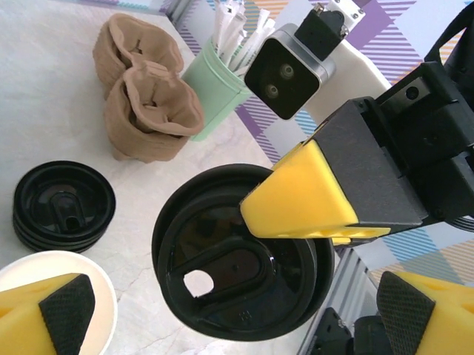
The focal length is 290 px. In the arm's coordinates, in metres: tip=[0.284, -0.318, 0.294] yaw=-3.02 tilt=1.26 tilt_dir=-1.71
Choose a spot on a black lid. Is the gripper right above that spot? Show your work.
Black lid: pixel (237, 274)
Where the gripper would land: below the picture
Offset right in the picture ≈ 0.023 m
Offset up in the picture ≈ 0.019 m
Picture right, in the arm's axes = (cos(yaw), sin(yaw)) = (cos(-3.02), sin(-3.02)) = (-0.993, -0.121)
Picture up, in the arm's axes = (-sin(yaw), cos(yaw)) = (0.121, -0.993)
Move = offset right × picture right + offset up × picture up = 0.023 × (-0.993, -0.121) + 0.019 × (0.121, -0.993) = (-0.021, -0.022) m
New position = tip + move = (0.284, -0.318) + (-0.021, -0.022) = (0.263, -0.340) m
Length of the move = √((-0.021)² + (-0.022)²) = 0.030 m
Lined up (within 0.02 m)? 0.030 ≥ 0.02, so no
